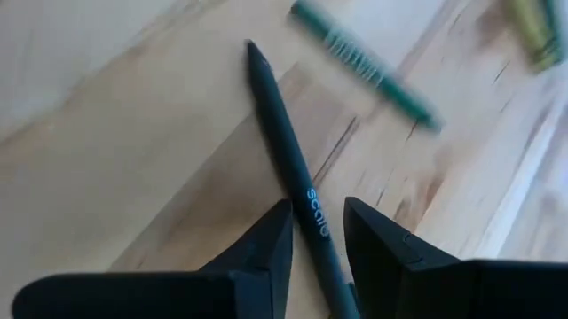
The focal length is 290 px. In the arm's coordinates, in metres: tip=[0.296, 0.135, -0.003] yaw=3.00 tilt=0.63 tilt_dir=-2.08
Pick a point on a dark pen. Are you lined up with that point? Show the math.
Dark pen: pixel (284, 142)
Going straight down, the gripper lands at: (316, 210)
Error right in the image ≈ -0.013 m
Error up in the image ≈ 0.025 m
Image right, in the arm's axes = (cos(yaw), sin(yaw)) = (cos(3.00), sin(3.00)) = (-0.990, 0.141)
Image up, in the arm's axes = (-sin(yaw), cos(yaw)) = (-0.141, -0.990)
Move = error right × image right + error up × image up = -0.013 × (-0.990, 0.141) + 0.025 × (-0.141, -0.990) = (0.009, -0.027) m
New position = tip + move = (0.296, 0.135) + (0.009, -0.027) = (0.305, 0.108) m
Length of the move = √(0.009² + (-0.027)²) = 0.028 m
Lined up (within 0.02 m)? 0.028 ≥ 0.02, so no
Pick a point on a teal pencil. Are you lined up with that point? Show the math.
Teal pencil: pixel (364, 66)
Going straight down, the gripper lands at: (316, 210)
Error right in the image ≈ 0.028 m
Error up in the image ≈ 0.069 m
Image right, in the arm's axes = (cos(yaw), sin(yaw)) = (cos(3.00), sin(3.00)) = (-0.990, 0.141)
Image up, in the arm's axes = (-sin(yaw), cos(yaw)) = (-0.141, -0.990)
Move = error right × image right + error up × image up = 0.028 × (-0.990, 0.141) + 0.069 × (-0.141, -0.990) = (-0.037, -0.064) m
New position = tip + move = (0.296, 0.135) + (-0.037, -0.064) = (0.259, 0.071) m
Length of the move = √((-0.037)² + (-0.064)²) = 0.074 m
Lined up (within 0.02 m)? 0.074 ≥ 0.02, so no
